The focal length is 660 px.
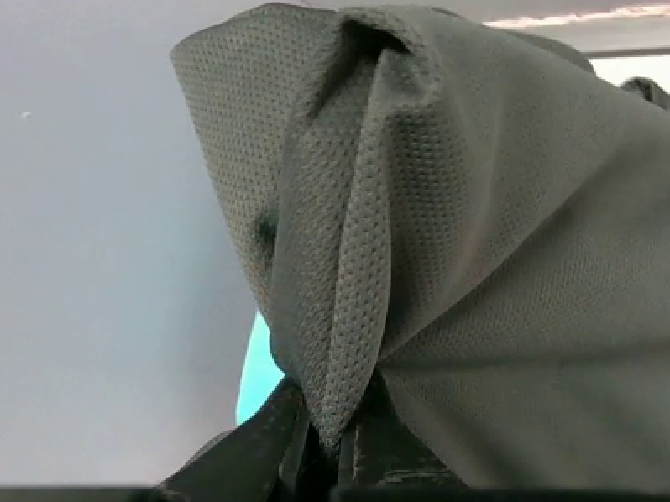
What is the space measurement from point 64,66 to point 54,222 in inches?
3.52

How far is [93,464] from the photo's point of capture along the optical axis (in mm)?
431

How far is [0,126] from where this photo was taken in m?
0.367

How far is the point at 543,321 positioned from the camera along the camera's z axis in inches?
6.63

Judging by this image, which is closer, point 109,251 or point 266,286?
point 266,286

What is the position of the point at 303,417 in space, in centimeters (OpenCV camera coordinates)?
(-0.5, 2.7, 10.7)

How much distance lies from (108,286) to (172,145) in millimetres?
103

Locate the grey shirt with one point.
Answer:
(543, 232)

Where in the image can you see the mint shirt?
(257, 375)

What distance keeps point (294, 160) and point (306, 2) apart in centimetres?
45.1

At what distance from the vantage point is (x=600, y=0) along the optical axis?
41.2cm

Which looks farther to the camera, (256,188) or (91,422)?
(91,422)

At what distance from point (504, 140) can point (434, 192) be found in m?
0.024

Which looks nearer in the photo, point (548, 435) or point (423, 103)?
point (423, 103)

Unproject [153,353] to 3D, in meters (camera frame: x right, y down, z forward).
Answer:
(-0.125, 0.071, 0.458)

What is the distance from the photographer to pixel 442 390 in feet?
0.506

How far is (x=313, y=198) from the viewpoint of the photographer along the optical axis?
0.368 feet

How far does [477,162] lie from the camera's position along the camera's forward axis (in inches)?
4.80

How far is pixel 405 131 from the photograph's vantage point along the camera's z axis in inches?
4.41
